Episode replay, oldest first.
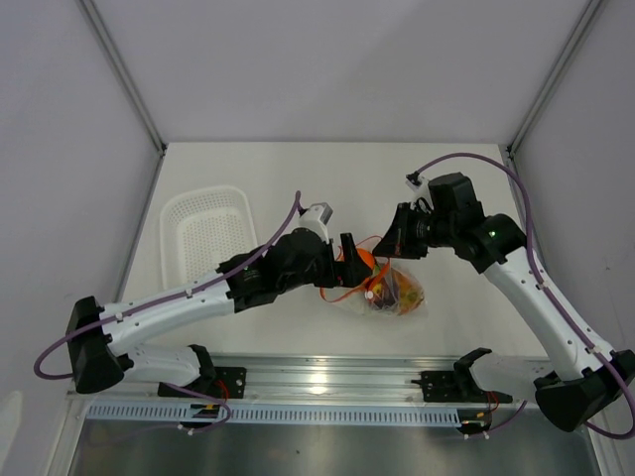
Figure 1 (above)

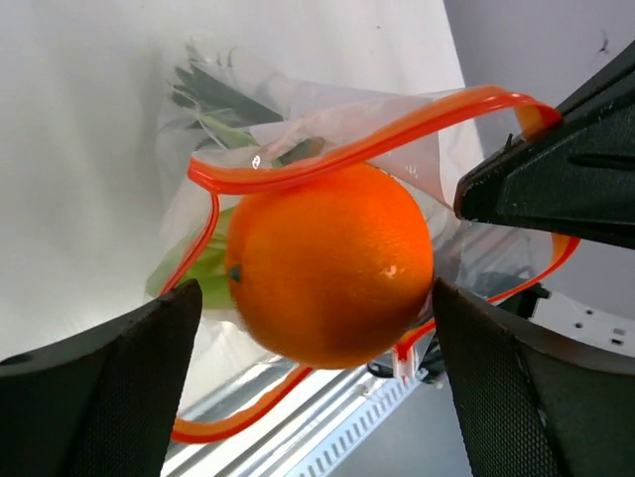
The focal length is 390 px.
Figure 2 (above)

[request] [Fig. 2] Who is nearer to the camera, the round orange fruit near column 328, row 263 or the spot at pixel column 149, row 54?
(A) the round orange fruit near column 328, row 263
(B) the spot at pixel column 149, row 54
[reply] (A) the round orange fruit near column 328, row 263
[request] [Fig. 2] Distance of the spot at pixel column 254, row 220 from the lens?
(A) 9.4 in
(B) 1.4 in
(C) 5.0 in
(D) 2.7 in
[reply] (C) 5.0 in
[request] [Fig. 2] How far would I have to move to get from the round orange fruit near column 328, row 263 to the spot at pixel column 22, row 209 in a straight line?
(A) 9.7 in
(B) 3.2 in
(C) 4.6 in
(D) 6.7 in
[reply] (A) 9.7 in
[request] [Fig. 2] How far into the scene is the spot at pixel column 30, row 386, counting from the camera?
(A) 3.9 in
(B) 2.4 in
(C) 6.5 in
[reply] (B) 2.4 in
